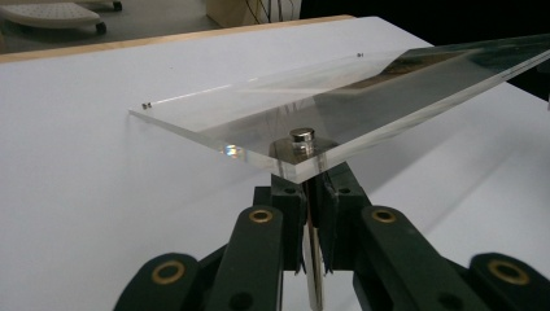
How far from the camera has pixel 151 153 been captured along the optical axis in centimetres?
23.2

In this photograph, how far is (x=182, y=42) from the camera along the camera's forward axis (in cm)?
37.3

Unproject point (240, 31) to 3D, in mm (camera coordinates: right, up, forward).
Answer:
(-54, 195, 442)

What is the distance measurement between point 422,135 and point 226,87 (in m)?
0.223

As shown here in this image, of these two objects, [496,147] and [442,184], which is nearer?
[442,184]

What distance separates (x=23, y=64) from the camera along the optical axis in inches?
11.36

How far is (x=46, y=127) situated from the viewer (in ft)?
0.766

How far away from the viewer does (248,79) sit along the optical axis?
0.335 m

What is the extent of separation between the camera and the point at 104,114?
0.836 feet

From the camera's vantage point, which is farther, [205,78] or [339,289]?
[205,78]

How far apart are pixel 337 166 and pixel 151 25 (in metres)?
1.909

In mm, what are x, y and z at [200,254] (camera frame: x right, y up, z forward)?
(-48, -64, 180)

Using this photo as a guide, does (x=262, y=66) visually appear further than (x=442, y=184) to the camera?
Yes

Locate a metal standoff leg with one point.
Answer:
(301,143)

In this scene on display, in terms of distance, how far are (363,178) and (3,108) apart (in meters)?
0.319

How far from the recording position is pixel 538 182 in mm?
282

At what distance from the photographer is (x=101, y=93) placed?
0.275 meters

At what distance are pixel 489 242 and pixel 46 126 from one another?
374 millimetres
